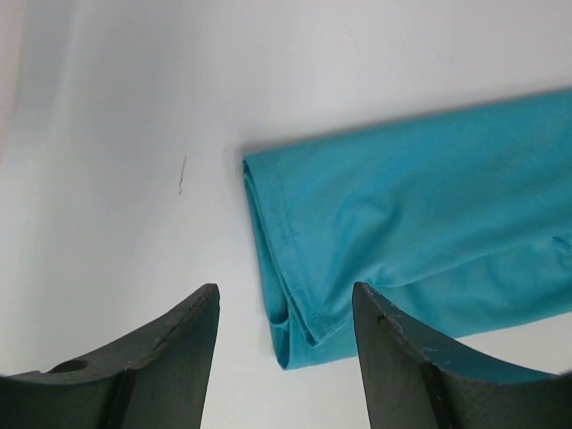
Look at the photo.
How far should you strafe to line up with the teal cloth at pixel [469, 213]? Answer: right 141 millimetres
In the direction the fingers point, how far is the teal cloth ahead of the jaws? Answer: 127 millimetres
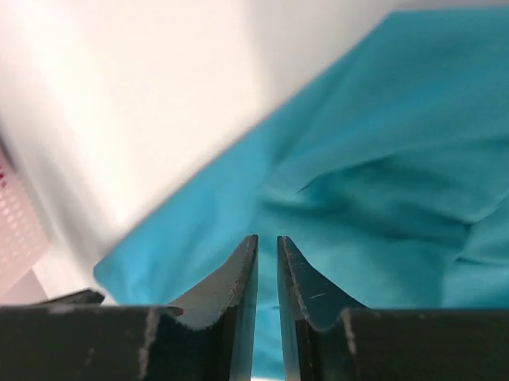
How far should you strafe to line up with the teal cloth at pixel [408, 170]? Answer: right 70 millimetres
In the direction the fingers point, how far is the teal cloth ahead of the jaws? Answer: 42 millimetres
